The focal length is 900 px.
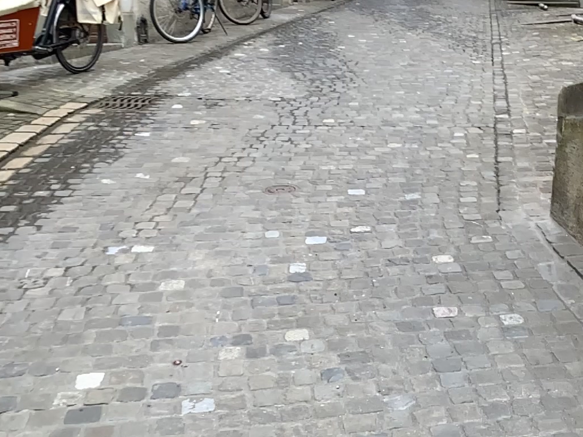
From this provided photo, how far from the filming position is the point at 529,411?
267 centimetres

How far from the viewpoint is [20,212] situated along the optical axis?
463 cm

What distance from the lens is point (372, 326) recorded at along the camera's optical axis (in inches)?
128

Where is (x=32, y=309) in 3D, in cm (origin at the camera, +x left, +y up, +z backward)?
(98, -35, -354)

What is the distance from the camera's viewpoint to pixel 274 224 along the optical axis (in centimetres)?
431

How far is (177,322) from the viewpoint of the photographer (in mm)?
3369

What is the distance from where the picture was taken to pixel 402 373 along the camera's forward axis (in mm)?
2924

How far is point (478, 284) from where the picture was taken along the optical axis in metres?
3.54

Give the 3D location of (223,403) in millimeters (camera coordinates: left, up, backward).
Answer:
(205, -567, -2819)

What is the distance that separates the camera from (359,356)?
3.05m

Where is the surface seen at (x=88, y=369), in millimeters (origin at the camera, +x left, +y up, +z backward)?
(667, -496, -3062)

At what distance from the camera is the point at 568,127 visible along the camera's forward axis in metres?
3.91
